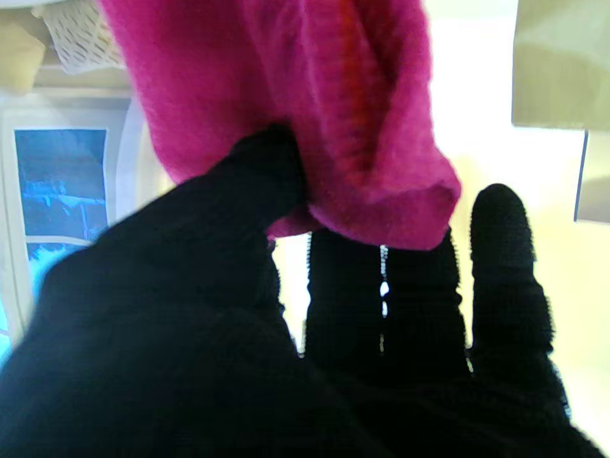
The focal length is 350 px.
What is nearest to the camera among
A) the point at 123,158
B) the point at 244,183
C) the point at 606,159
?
the point at 244,183

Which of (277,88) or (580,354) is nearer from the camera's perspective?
(277,88)

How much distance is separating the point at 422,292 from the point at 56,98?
83.3 cm

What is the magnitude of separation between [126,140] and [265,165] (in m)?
0.680

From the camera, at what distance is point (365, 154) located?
0.090 metres

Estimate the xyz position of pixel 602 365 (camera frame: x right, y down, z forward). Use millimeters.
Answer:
(424, 195, 453)

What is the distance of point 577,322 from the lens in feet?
1.496

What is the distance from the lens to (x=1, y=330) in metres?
0.835

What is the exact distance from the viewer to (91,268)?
0.063m

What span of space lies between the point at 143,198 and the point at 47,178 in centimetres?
23.0

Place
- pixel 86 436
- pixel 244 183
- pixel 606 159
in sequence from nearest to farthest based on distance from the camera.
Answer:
pixel 86 436 → pixel 244 183 → pixel 606 159

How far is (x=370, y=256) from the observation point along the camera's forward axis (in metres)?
0.123

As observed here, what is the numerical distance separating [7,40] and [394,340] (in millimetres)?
979

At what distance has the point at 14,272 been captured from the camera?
0.797 metres

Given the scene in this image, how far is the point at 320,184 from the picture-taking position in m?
0.097

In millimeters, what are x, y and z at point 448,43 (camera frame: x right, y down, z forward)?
(197, -253, 452)

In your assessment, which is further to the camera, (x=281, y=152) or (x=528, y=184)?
(x=528, y=184)

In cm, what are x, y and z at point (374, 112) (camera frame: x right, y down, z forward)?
(1.8, -3.0, 8.8)

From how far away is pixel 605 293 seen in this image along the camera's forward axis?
43.3cm

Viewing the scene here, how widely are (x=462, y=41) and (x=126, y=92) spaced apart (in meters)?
0.590

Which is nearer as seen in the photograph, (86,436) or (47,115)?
(86,436)

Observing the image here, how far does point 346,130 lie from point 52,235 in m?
0.851

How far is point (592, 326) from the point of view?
0.449m
